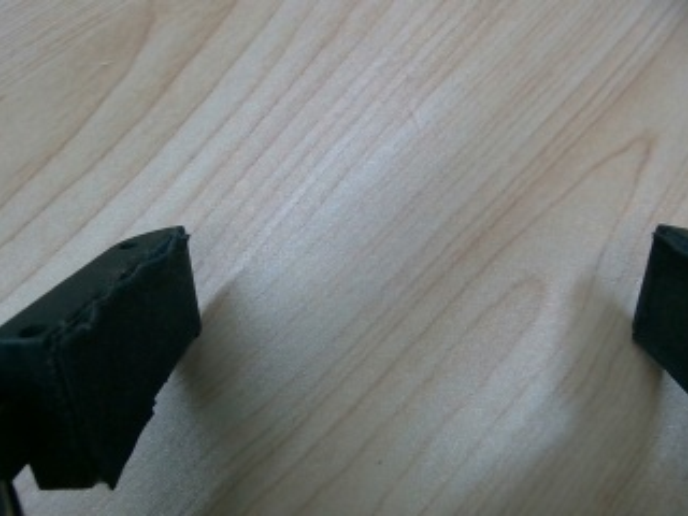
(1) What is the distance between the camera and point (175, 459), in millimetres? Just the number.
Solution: 93
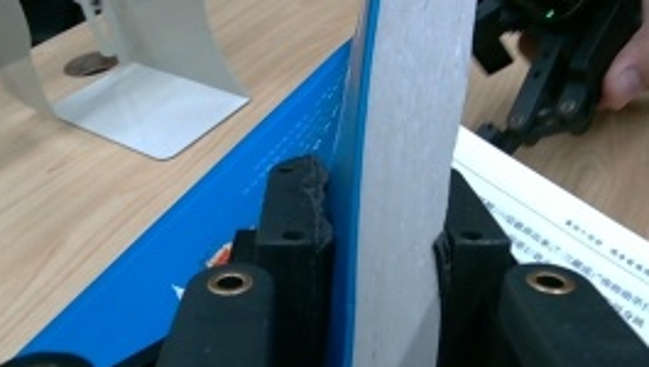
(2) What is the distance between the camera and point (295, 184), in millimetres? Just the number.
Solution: 102
